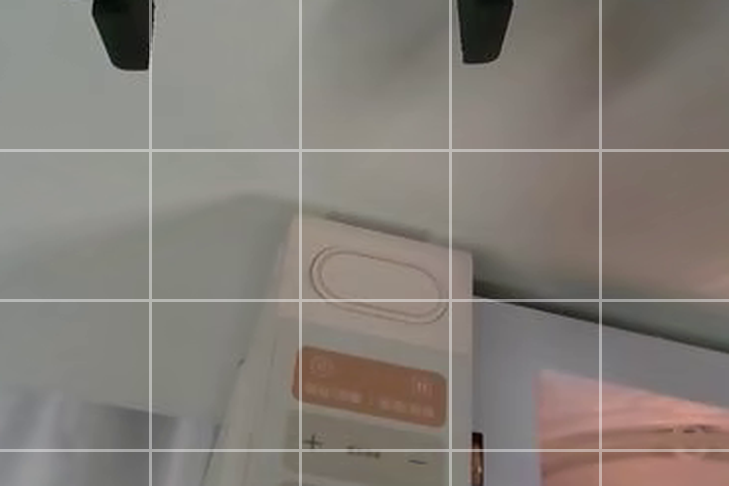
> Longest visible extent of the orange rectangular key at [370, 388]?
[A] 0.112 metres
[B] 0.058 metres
B
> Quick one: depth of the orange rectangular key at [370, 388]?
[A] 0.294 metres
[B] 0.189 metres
A
